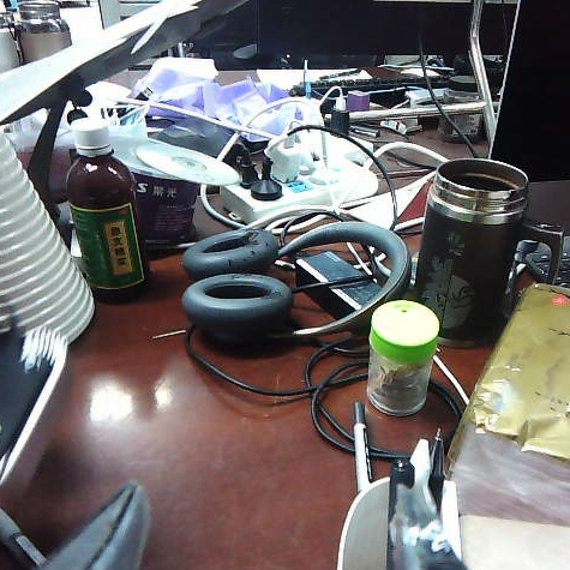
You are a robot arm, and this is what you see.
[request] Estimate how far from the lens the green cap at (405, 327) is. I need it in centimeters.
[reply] 40.3 centimeters
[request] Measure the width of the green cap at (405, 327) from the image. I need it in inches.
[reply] 1.9 inches
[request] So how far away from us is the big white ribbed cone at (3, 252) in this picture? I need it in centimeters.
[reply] 43.6 centimeters
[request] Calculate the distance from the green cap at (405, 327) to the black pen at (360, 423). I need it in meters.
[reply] 0.079 meters
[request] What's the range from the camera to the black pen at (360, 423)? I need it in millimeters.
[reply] 405 millimeters
